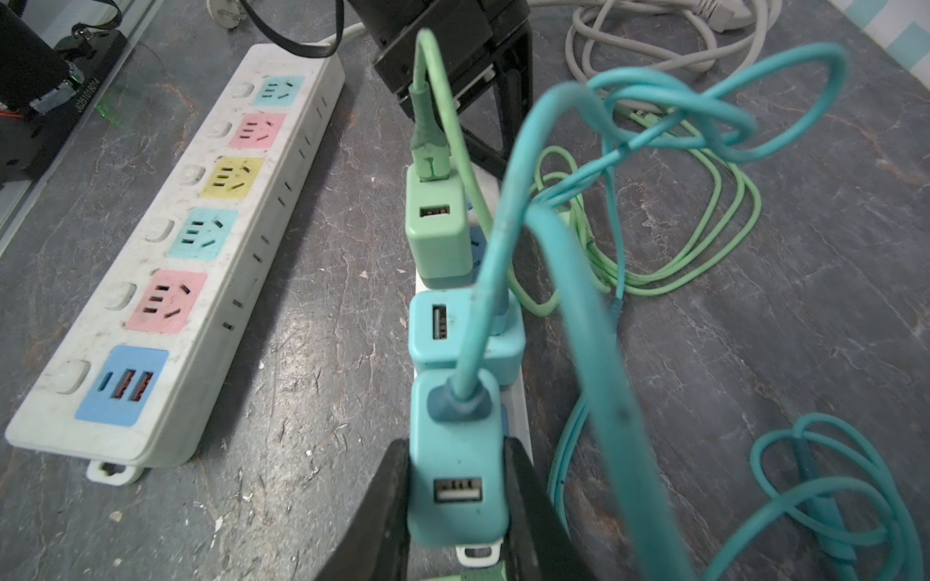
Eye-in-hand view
Q1. right or left: where does the green adapter near (437, 210) have to go to get to the small white power strip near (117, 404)?
A1. Left

Q2. Is the small white power strip wider than what fits between fingers that open to 10 centimetres? (yes/no)
A2. No

Q3. Considering only the image's vertical axis, to reach the teal adapter near (457, 509), which way does the green adapter near (437, 210) need to move?
A3. Down

Q4. Someone wants to drag the teal adapter near (457, 509) to the small white power strip. Do they drag it right or left in the picture?
A4. Left

